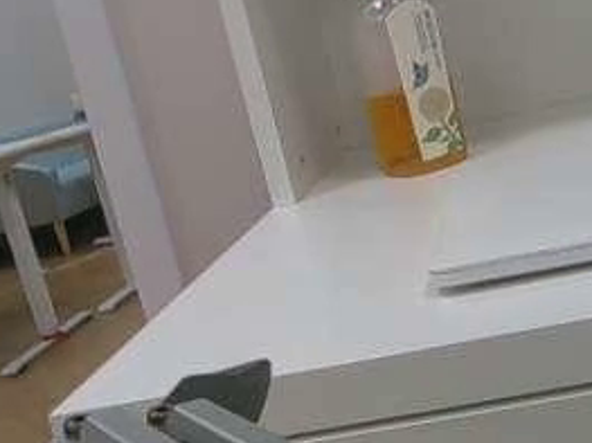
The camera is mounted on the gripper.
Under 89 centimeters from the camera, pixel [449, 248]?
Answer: yes
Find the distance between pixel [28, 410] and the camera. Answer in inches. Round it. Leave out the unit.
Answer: 104
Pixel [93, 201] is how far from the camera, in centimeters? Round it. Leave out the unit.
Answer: 498
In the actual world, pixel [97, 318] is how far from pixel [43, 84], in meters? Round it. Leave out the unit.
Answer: 2.87
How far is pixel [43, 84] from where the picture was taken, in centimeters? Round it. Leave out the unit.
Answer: 587
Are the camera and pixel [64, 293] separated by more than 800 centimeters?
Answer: no
